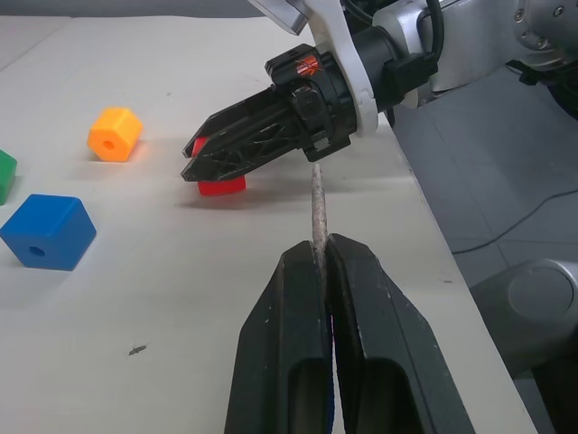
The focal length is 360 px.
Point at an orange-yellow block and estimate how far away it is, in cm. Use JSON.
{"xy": [113, 136], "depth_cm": 24.7}
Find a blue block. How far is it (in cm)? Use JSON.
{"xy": [49, 232], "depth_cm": 17.4}
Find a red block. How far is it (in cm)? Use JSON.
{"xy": [221, 187], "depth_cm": 23.1}
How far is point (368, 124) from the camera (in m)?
0.202
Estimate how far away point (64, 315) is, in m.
0.172
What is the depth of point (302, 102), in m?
0.184
